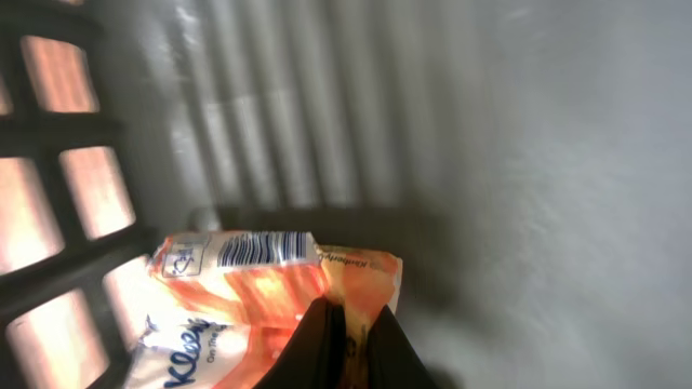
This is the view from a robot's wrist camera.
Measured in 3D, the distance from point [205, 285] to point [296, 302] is 2.5 centimeters.
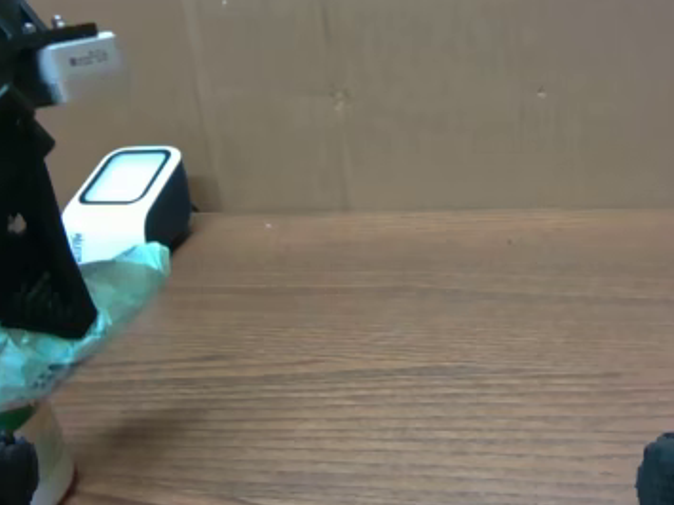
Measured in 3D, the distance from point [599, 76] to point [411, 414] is 35.8 centimeters.
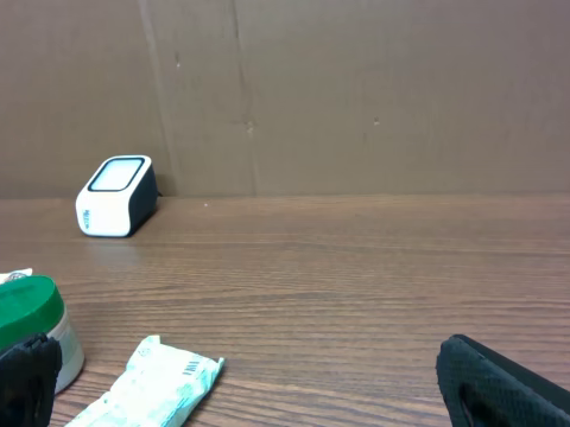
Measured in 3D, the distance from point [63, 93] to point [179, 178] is 24.8 centimeters.
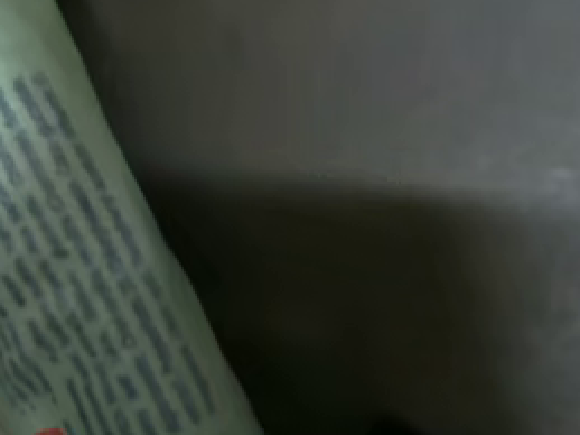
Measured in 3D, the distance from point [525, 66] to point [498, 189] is 1.5 centimeters.
